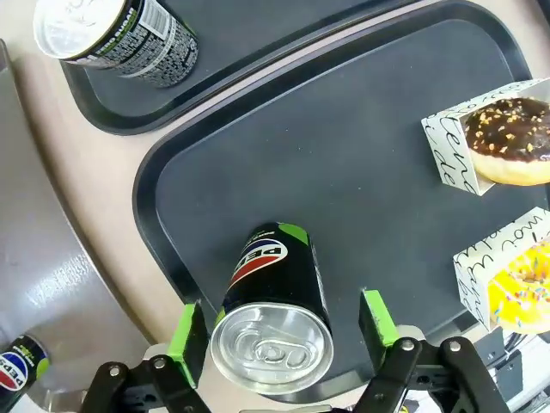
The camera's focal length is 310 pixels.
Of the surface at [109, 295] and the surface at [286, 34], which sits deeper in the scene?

surface at [109, 295]

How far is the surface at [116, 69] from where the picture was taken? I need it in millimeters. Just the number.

132

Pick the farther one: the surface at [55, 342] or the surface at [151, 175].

surface at [55, 342]

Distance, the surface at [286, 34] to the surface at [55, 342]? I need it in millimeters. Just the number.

379

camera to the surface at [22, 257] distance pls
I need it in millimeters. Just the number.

244

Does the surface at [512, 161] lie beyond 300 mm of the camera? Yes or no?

No.

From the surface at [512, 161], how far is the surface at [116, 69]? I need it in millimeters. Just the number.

214

